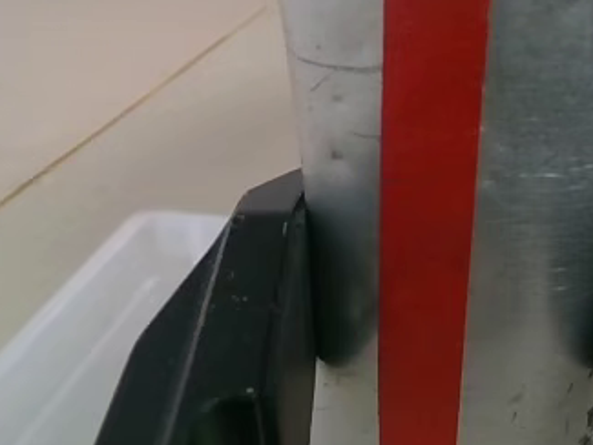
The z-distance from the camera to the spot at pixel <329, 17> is 6.9 centimeters.
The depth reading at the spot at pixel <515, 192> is 6.9 centimeters.
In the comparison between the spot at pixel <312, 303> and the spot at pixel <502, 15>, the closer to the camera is the spot at pixel <502, 15>.
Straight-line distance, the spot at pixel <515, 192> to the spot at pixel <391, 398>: 2.7 centimeters.
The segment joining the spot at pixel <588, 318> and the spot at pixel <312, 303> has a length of 3.3 centimeters.
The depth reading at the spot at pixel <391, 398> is 8.1 centimeters.
